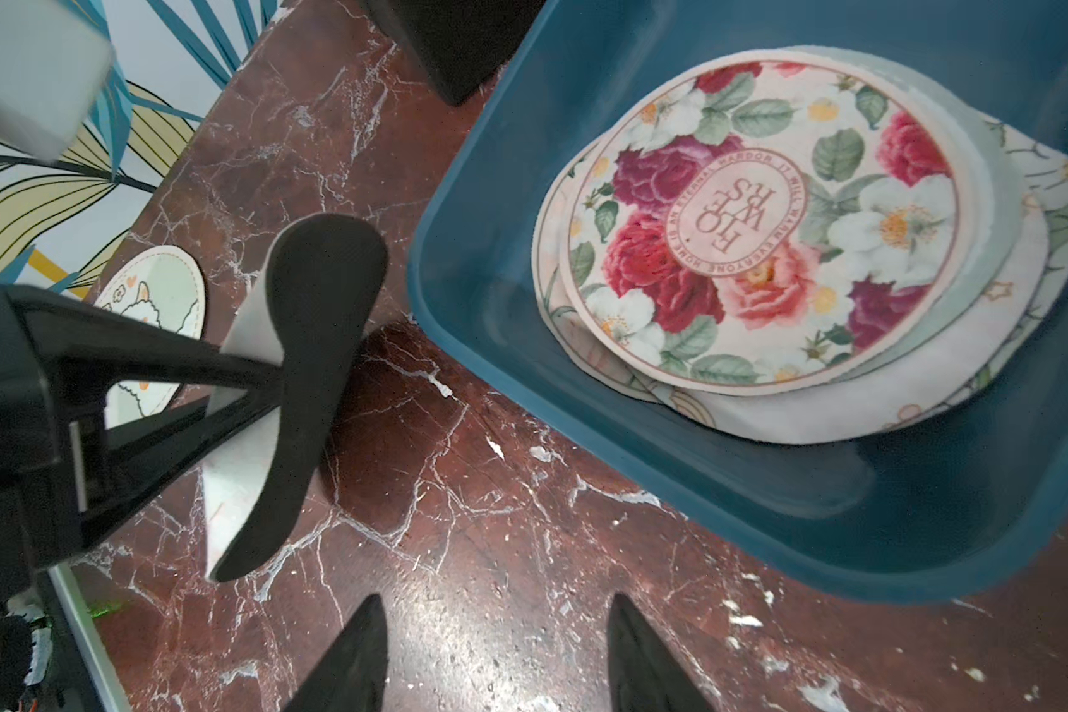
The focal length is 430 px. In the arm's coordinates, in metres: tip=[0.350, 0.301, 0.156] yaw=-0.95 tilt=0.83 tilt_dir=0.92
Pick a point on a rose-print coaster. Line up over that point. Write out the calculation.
Rose-print coaster: pixel (711, 290)
Going straight down, the gripper lands at: (577, 565)
Offset right in the image ≈ 0.077 m
Offset up in the image ≈ 0.121 m
Image right, in the arm's axes = (cos(yaw), sin(yaw)) = (cos(-0.95), sin(-0.95)) = (0.582, -0.813)
Image up, in the arm's axes = (-sin(yaw), cos(yaw)) = (0.813, 0.582)
Move = offset right · image right + offset up · image up = 0.077 · (0.582, -0.813) + 0.121 · (0.813, 0.582) = (0.143, 0.008) m
Target = tip + move = (0.350, 0.301) + (0.143, 0.008) = (0.493, 0.309) m
Length of the move = √(0.143² + 0.008²) = 0.143 m
Lined up to begin with (within 0.02 m)? 0.143 ≥ 0.02, so no
